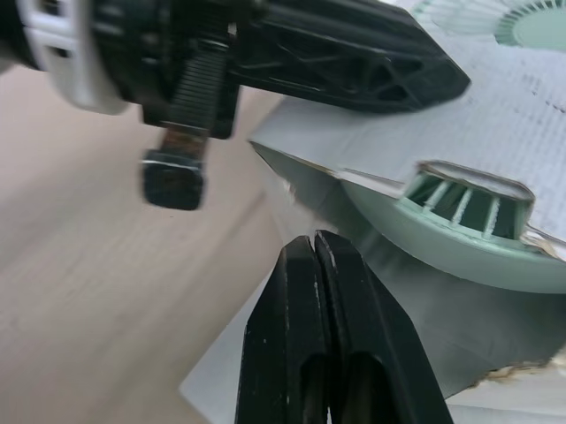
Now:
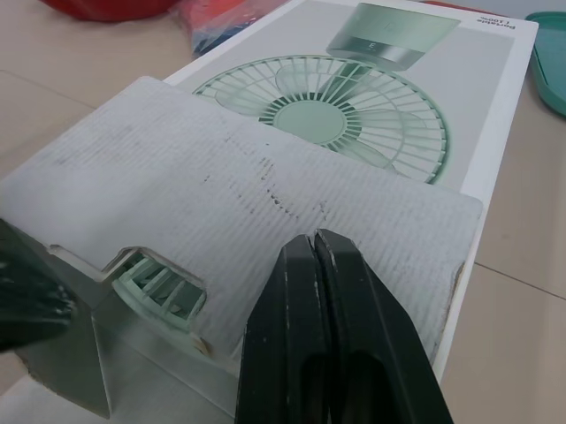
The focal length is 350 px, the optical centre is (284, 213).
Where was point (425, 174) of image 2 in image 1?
out of view
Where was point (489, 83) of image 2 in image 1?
out of view
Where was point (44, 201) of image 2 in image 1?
[274, 116]
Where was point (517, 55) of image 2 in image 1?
out of view
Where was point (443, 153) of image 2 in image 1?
out of view
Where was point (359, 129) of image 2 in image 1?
out of view
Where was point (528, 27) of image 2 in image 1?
out of view
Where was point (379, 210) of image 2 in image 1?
out of view
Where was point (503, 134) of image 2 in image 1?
out of view
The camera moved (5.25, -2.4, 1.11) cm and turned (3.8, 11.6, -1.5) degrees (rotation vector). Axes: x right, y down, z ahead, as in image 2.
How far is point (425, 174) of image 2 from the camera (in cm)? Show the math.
In image 1: out of view, so can't triangulate
Depth ≈ 12.5 cm
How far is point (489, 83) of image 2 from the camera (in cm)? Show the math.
In image 1: out of view, so can't triangulate
Depth ≈ 16.2 cm
